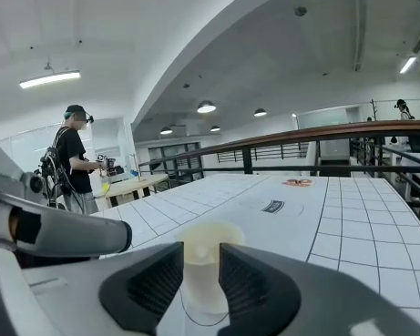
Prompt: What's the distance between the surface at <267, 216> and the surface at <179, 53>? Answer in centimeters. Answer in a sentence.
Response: A straight line from the surface at <267, 216> to the surface at <179, 53> would be 166.3 centimeters long.

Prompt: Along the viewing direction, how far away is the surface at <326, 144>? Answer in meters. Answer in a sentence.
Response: The distance between the lens and the surface at <326, 144> is 3.351 meters.

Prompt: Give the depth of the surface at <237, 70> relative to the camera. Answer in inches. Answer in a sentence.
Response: The z-distance from the camera to the surface at <237, 70> is 121.1 inches.

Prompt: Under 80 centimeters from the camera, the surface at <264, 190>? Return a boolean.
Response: True

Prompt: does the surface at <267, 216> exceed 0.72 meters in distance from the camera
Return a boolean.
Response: False

